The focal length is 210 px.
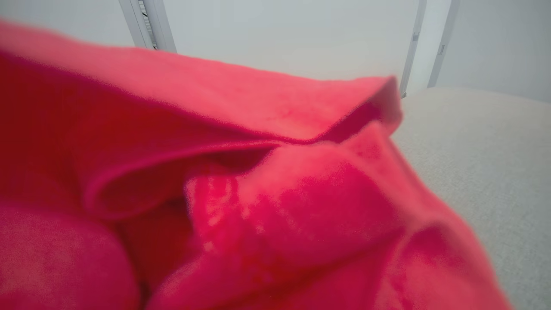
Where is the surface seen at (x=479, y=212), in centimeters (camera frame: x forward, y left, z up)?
(22.6, -22.9, -6.4)

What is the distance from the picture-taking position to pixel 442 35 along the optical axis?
780mm

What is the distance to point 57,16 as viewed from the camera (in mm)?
350

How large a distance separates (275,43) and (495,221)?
62.9 centimetres

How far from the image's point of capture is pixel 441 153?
12.18 inches

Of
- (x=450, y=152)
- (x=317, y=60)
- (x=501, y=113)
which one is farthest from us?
(x=317, y=60)

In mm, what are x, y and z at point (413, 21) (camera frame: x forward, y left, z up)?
(909, -619, 585)

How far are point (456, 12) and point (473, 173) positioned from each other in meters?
0.788

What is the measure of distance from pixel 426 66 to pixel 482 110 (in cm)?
61.5

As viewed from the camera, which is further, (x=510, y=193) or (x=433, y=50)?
(x=433, y=50)

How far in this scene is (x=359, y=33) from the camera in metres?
0.779

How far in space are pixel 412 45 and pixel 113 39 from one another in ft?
3.603

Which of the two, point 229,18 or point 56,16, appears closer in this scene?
point 56,16

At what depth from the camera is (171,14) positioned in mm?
461

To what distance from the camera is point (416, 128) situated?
14.49 inches

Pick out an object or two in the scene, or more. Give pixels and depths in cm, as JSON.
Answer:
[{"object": "seat", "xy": [482, 172], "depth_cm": 27.1}]

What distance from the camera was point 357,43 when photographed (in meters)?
0.798

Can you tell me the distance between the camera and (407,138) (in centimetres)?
34.6
